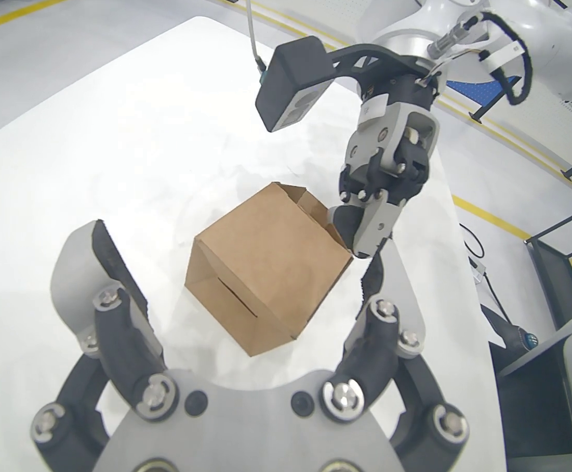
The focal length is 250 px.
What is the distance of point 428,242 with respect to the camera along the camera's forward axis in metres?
0.38

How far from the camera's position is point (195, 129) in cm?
29.9

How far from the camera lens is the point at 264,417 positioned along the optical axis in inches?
2.17

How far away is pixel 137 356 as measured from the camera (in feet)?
0.21

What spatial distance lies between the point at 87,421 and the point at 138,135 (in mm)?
280

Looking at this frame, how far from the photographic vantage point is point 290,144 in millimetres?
363

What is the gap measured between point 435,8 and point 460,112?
10.802 ft

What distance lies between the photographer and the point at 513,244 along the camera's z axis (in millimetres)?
1712

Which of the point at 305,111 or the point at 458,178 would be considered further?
the point at 458,178

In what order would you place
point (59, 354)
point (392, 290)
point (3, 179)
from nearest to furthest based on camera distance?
1. point (392, 290)
2. point (59, 354)
3. point (3, 179)

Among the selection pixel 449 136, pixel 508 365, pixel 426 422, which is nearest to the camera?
pixel 426 422

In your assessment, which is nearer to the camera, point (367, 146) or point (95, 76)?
point (367, 146)

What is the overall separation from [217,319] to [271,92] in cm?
17.6

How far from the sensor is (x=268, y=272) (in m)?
0.15

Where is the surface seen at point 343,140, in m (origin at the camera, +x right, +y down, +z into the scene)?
(0.098, -0.163, 0.432)

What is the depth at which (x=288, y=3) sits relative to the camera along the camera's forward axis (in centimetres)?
226.2

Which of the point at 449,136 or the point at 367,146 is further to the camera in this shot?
the point at 449,136

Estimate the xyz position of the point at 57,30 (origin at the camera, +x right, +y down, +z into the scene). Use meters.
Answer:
(-1.339, -1.223, 1.170)

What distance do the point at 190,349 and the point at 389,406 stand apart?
0.587 ft

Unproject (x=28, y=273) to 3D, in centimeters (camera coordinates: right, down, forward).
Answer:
(-18.6, 2.8, 15.1)

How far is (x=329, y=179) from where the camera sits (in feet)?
1.17

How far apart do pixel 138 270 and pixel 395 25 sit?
29.1cm

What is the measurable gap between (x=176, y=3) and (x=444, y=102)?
2.83 m
